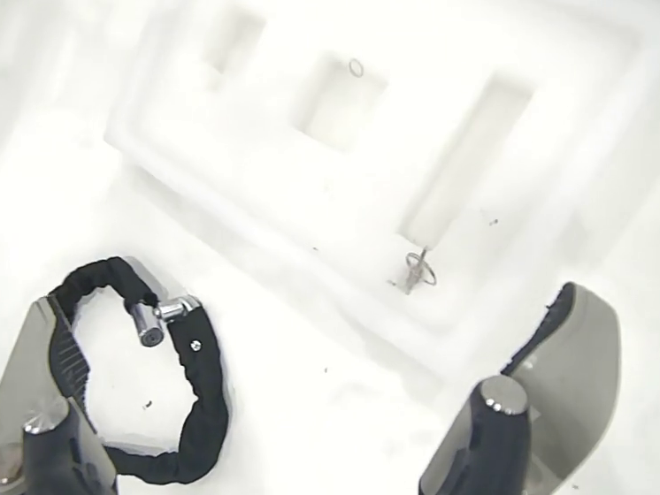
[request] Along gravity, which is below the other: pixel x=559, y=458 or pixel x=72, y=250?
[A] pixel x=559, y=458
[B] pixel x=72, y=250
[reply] [B]
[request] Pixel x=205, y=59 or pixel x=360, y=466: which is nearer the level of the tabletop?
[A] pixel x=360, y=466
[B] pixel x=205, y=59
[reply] [A]
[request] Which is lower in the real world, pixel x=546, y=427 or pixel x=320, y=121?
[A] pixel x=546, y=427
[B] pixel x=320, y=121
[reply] [B]
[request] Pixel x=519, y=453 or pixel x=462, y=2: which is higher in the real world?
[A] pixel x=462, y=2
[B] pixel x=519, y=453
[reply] [B]
